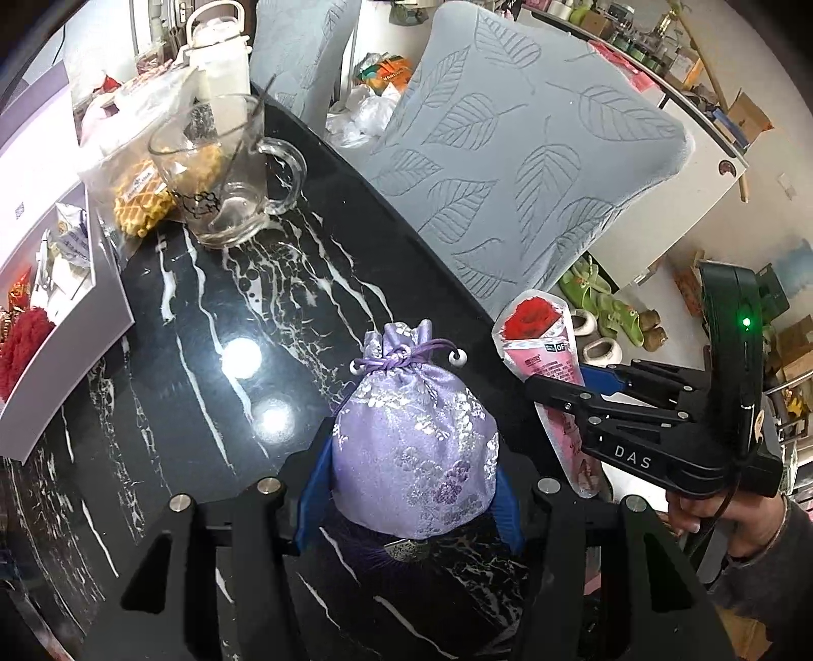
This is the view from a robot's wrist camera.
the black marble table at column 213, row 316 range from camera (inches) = 8
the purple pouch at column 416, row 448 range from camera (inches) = 3
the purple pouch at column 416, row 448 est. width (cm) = 5
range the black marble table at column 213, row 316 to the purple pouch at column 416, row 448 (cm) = 19
